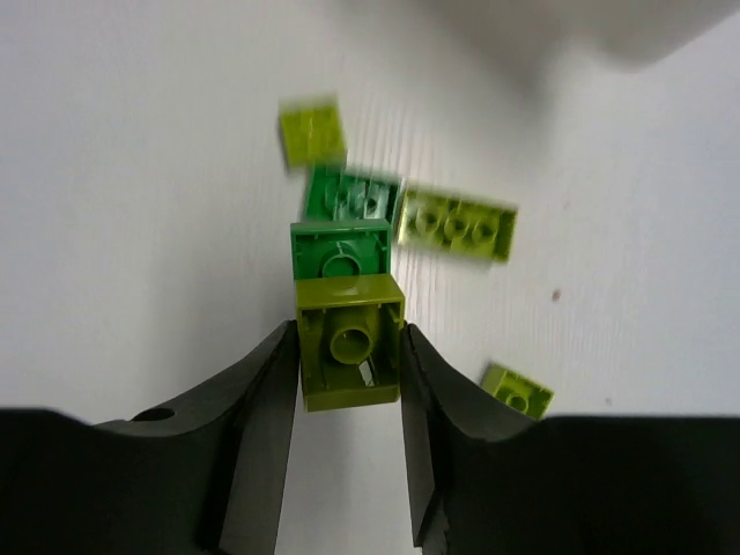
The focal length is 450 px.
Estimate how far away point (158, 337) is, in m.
0.24
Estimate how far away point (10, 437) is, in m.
0.03
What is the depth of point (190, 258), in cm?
24.2
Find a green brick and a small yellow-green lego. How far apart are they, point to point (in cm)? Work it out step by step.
Green brick: pixel (350, 317), depth ≈ 13.5 cm
Small yellow-green lego: pixel (309, 124), depth ≈ 23.8 cm
Gap in the image plane ≈ 9.8 cm
Depth gap = 23.8 - 13.5 = 10.3 cm
Total distance = sqrt(gap in the image plane^2 + depth gap^2) = sqrt(9.8^2 + 10.3^2) = 14.2 cm
